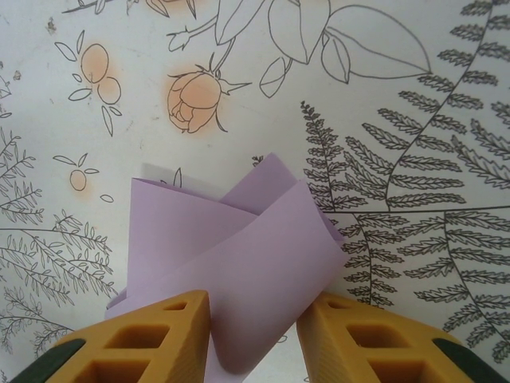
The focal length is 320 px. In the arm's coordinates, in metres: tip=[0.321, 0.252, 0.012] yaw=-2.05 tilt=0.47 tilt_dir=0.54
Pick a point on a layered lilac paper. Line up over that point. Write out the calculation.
Layered lilac paper: pixel (259, 247)
Going straight down, the gripper lands at: (257, 305)
Gap right in the image ≈ 0.002 m
Gap up in the image ≈ 0.022 m
Image right, in the arm's axes = (cos(yaw), sin(yaw)) = (cos(-2.05), sin(-2.05)) = (-0.461, -0.887)
Image up, in the arm's axes = (-sin(yaw), cos(yaw)) = (0.887, -0.461)
Move = gap right × image right + gap up × image up = 0.002 × (-0.461, -0.887) + 0.022 × (0.887, -0.461) = (0.019, -0.012) m
Goal = tip + move = (0.321, 0.252) + (0.019, -0.012) = (0.340, 0.240) m
Length of the move = √(0.019² + (-0.012)²) = 0.022 m
Lined up before the move (within 0.02 m)? 0.022 ≥ 0.02, so no
